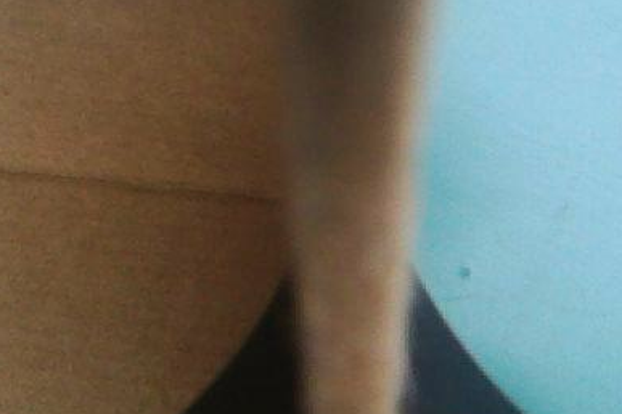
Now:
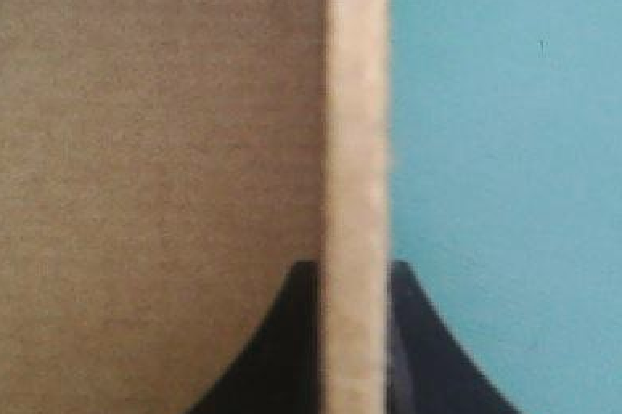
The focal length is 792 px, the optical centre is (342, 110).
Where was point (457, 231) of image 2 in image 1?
[446, 65]
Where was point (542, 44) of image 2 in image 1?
out of view
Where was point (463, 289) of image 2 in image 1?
[457, 150]
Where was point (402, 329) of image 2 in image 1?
on the gripper
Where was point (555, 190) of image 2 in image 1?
out of view
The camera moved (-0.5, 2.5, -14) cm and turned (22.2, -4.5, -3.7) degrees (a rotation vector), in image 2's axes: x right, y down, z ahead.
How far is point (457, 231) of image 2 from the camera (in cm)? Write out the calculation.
In image 1: (446, 65)
Lens distortion: small
Corrected for the turn = (446, 65) rotated by (-22.2, 4.5, 3.7) degrees = (511, 393)
Parallax in y = 393 - 231 = 162 px
Pixels from centre = 393 - 110 = 283 px
Depth = (focal length * move down - pixels from centre * move ahead) / parallax = (792 * 2.5 - 283 * (-14)) / 162 = (1980 - (-3962)) / 162 = 5942 / 162 = 36.7 cm
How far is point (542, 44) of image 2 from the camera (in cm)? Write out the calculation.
In image 1: out of view, so can't triangulate
Depth ≈ 40.4 cm
